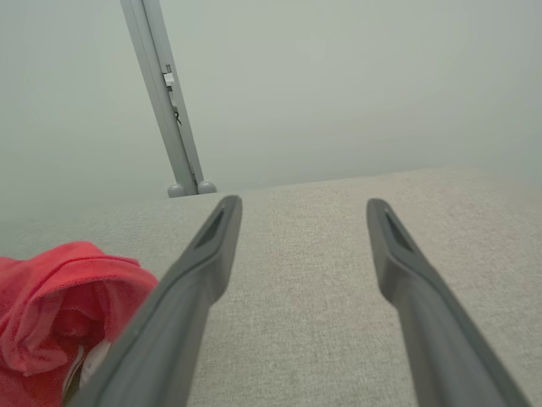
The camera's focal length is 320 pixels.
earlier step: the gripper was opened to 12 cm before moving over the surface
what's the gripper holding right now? nothing, it's empty
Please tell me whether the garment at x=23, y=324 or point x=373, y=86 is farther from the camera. point x=373, y=86
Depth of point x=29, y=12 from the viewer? approx. 585 mm
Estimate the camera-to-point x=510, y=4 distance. approx. 522 mm
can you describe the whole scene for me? two grey gripper fingers reach out over a light, speckled surface. a bunched-up red cloth sits at the lower left, and a grey metal post stands behind it against a pale, plain background.
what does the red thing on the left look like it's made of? it looks like soft, fuzzy fabric.
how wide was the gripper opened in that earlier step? it was opened to 12 cm.
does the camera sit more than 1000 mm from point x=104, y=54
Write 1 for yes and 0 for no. 0
